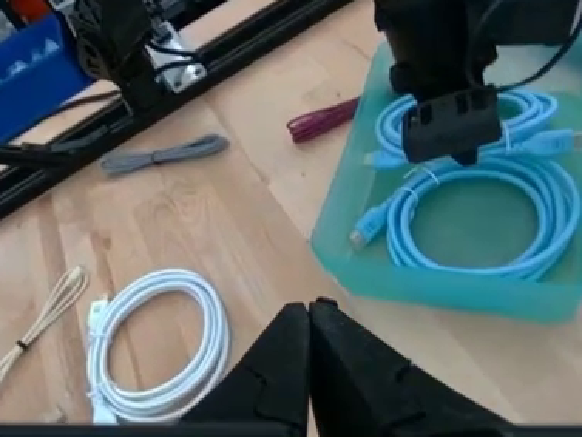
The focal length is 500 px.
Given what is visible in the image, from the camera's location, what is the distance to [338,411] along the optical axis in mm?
79

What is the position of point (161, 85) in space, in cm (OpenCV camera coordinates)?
(-17.0, -17.3, 64.8)

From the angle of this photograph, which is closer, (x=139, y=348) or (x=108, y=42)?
(x=139, y=348)

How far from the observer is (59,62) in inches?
80.33

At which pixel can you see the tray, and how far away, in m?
[456, 287], 0.362 m

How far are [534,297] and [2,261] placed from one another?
570 millimetres

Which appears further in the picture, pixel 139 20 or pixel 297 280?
pixel 139 20

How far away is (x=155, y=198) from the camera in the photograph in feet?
1.86

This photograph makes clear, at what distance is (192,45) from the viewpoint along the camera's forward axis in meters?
0.73

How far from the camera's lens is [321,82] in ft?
1.96

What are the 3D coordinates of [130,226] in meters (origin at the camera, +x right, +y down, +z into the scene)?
(-0.181, 0.009, 0.552)

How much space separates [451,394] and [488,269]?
1.080 ft

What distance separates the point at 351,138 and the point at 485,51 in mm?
170

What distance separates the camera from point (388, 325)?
1.280ft

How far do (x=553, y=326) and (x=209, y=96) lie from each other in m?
0.48

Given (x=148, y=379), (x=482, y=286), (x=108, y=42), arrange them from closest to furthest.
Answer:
(x=482, y=286) → (x=148, y=379) → (x=108, y=42)

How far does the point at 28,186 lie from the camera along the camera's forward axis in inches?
24.97

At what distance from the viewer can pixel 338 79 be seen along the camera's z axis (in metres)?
0.59
